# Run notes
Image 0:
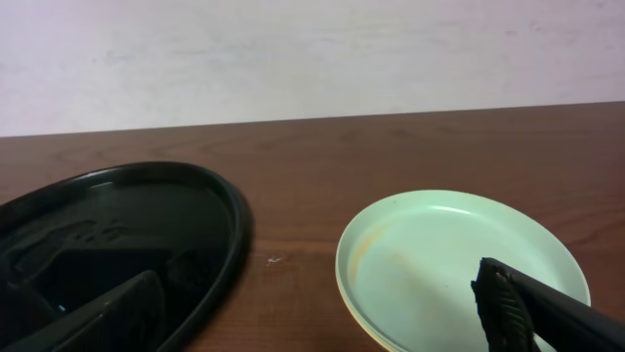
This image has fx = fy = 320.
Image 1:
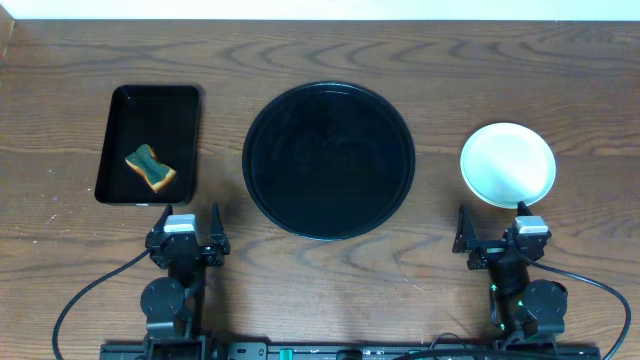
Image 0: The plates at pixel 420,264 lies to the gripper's right.
